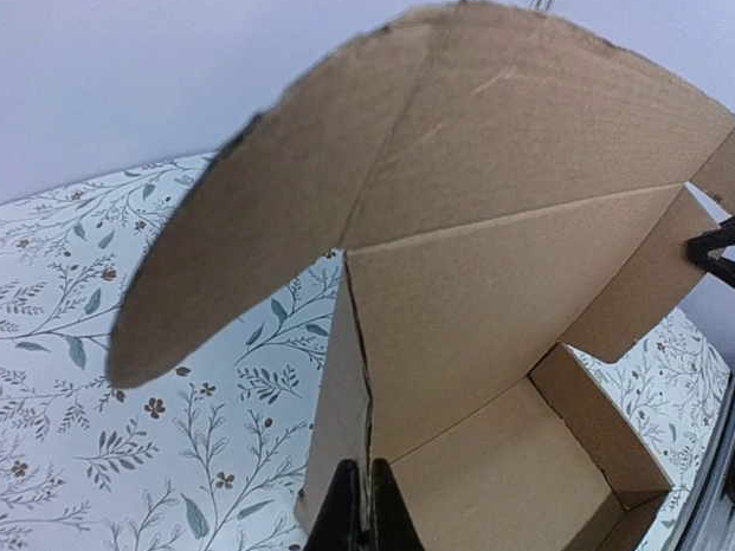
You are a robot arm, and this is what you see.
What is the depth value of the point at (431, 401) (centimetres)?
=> 21.7 centimetres or so.
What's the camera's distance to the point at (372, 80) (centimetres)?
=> Close to 5.3 centimetres.
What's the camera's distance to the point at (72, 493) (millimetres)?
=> Approximately 207 millimetres.
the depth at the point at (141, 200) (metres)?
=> 0.414 metres.
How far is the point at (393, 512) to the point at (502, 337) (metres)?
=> The distance is about 0.151 metres.
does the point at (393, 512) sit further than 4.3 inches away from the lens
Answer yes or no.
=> No.
